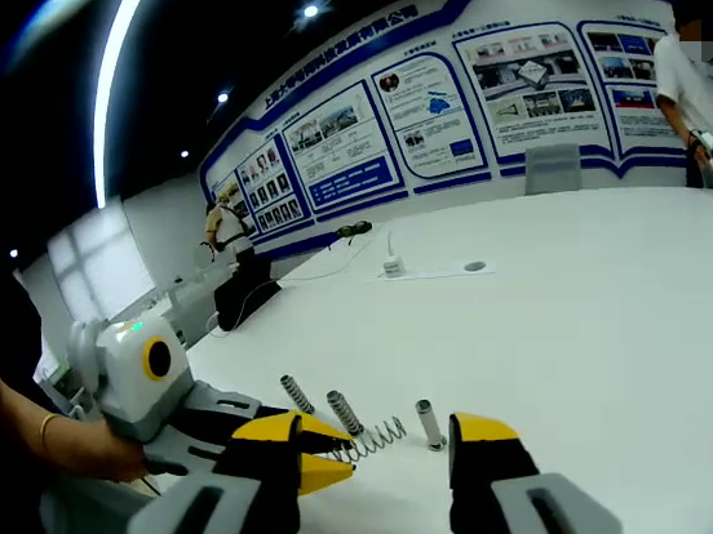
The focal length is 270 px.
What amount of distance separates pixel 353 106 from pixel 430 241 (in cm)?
206.2

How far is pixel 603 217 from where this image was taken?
1.453ft

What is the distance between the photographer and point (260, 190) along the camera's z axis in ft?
11.211

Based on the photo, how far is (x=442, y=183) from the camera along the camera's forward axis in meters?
2.137

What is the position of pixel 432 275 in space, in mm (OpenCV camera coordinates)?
(146, 15, 513)

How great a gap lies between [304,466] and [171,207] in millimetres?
5071

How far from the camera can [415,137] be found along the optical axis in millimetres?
2057

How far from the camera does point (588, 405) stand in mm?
143

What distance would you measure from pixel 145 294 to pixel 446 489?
4753 mm

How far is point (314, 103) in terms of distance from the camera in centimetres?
237.9

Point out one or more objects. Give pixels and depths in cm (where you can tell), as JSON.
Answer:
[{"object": "spring", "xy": [376, 439]}, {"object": "bare pin", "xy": [430, 425], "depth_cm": 17.3}]

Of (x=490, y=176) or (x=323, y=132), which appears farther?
(x=323, y=132)

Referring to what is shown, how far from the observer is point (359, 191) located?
2633mm

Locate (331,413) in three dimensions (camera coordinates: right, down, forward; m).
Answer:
(-0.031, 0.164, 0.273)

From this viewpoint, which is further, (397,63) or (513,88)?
(397,63)

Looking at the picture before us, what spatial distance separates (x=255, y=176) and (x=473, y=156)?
272.3 cm

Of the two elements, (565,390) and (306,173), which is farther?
(306,173)

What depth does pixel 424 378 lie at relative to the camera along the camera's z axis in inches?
10.70
